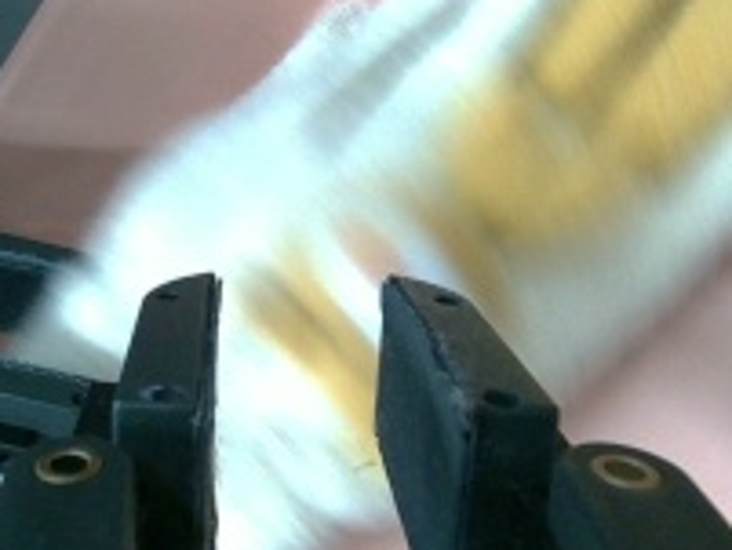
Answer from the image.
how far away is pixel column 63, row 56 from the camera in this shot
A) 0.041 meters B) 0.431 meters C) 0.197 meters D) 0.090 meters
C) 0.197 meters
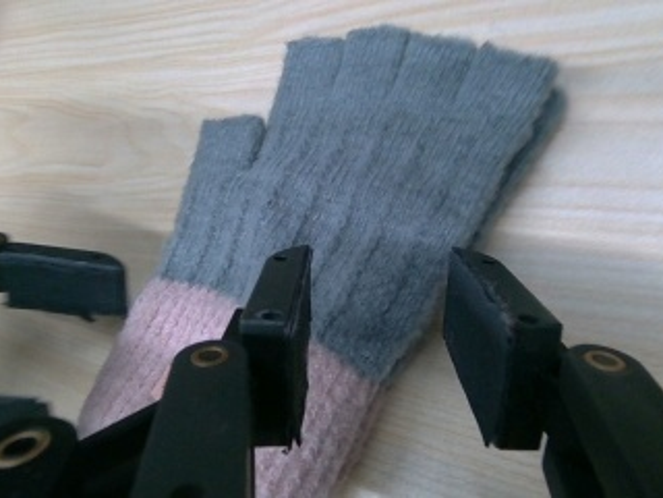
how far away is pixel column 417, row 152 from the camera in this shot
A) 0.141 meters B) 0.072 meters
A) 0.141 meters
